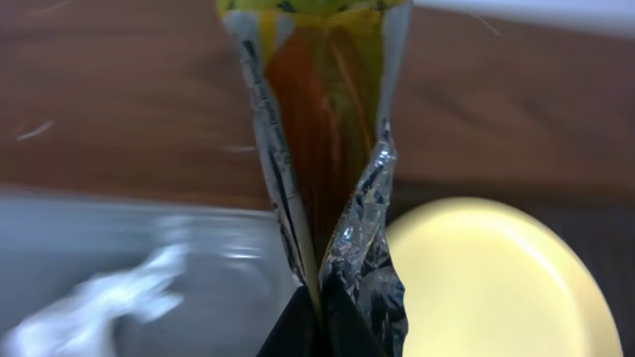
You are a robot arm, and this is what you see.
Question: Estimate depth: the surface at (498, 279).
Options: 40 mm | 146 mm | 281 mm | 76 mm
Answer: 281 mm

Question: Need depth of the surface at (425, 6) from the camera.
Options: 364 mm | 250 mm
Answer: 364 mm

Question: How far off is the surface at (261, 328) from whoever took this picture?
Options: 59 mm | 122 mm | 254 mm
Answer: 254 mm

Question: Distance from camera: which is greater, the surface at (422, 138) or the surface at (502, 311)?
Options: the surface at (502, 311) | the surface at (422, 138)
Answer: the surface at (422, 138)

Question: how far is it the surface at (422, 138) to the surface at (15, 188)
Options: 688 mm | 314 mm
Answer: 314 mm

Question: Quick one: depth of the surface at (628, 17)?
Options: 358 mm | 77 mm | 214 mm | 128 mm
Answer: 358 mm

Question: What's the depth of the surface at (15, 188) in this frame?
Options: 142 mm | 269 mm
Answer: 269 mm

